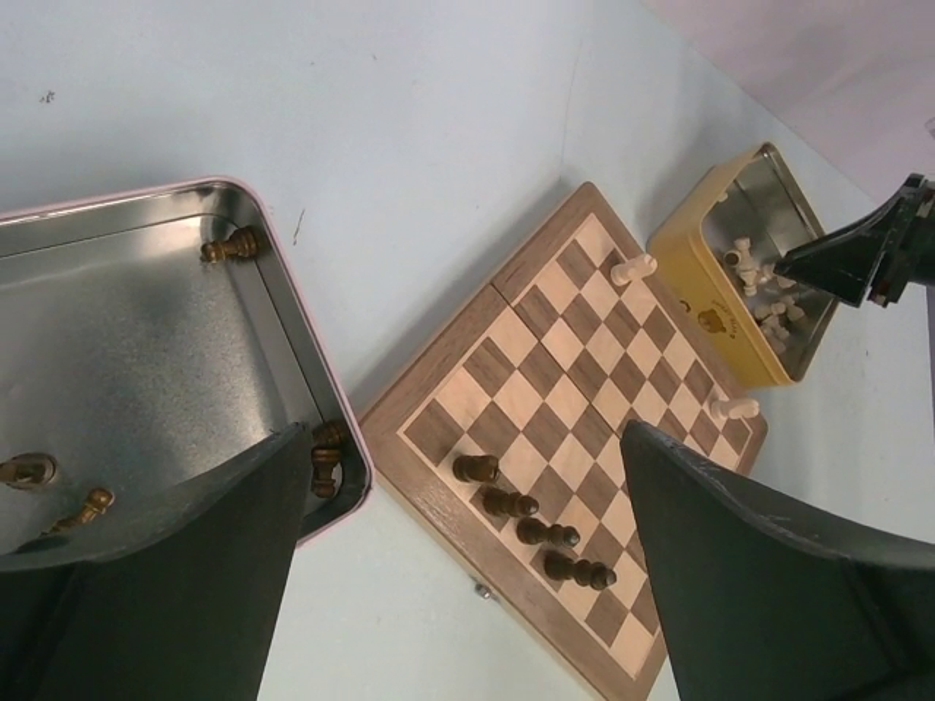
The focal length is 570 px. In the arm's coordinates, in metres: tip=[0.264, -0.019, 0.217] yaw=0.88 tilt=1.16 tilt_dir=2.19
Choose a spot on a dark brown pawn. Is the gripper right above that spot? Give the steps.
Dark brown pawn: pixel (533, 532)
Going straight down, the gripper lands at: (287, 452)
Offset right in the image ~ 0.145 m
Offset up in the image ~ -0.047 m
Image right, in the arm's axes = (cos(yaw), sin(yaw)) = (cos(0.88), sin(0.88)) = (0.637, 0.771)
Image up, in the arm's axes = (-sin(yaw), cos(yaw)) = (-0.771, 0.637)
Move = offset right * image right + offset up * image up = 0.145 * (0.637, 0.771) + (-0.047) * (-0.771, 0.637) = (0.129, 0.082) m
Target = tip + move = (0.264, -0.019) + (0.129, 0.082) = (0.393, 0.063) m
Length of the move = sqrt(0.129**2 + 0.082**2) = 0.153 m
Lined up (within 0.02 m)? 0.153 >= 0.02, so no
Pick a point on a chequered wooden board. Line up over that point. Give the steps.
Chequered wooden board: pixel (557, 357)
Going straight down, the gripper lands at: (287, 452)
Offset right in the image ~ 0.178 m
Offset up in the image ~ 0.069 m
Image right, in the arm's axes = (cos(yaw), sin(yaw)) = (cos(0.88), sin(0.88)) = (0.637, 0.771)
Image up, in the arm's axes = (-sin(yaw), cos(yaw)) = (-0.771, 0.637)
Move = offset right * image right + offset up * image up = 0.178 * (0.637, 0.771) + 0.069 * (-0.771, 0.637) = (0.060, 0.181) m
Target = tip + move = (0.264, -0.019) + (0.060, 0.181) = (0.324, 0.162) m
Length of the move = sqrt(0.060**2 + 0.181**2) = 0.191 m
Lined up already (within 0.02 m)? 0.191 >= 0.02, so no
